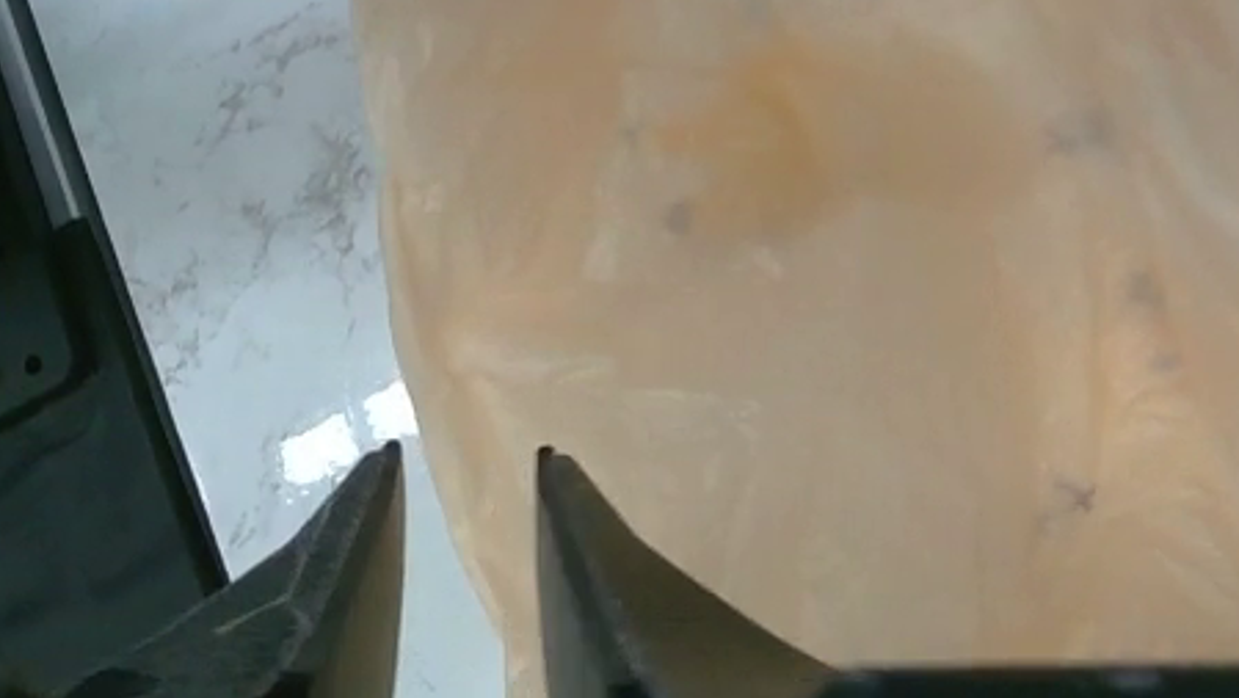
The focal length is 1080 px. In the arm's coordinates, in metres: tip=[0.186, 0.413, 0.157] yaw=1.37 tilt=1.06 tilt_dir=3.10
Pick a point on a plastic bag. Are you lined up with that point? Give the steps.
Plastic bag: at (887, 197)
Going straight down, the gripper lands at: (625, 498)
Offset right in the image ≈ 0.070 m
Offset up in the image ≈ 0.076 m
Image right, in the arm's axes = (cos(yaw), sin(yaw)) = (cos(1.37), sin(1.37)) = (0.199, 0.980)
Image up, in the arm's axes = (-sin(yaw), cos(yaw)) = (-0.980, 0.199)
Move = offset right · image right + offset up · image up = 0.070 · (0.199, 0.980) + 0.076 · (-0.980, 0.199) = (-0.061, 0.084) m
Target = tip + move = (0.186, 0.413) + (-0.061, 0.084) = (0.125, 0.497) m
Length of the move = √((-0.061)² + 0.084²) = 0.104 m
Lined up (within 0.02 m)? 0.104 ≥ 0.02, so no
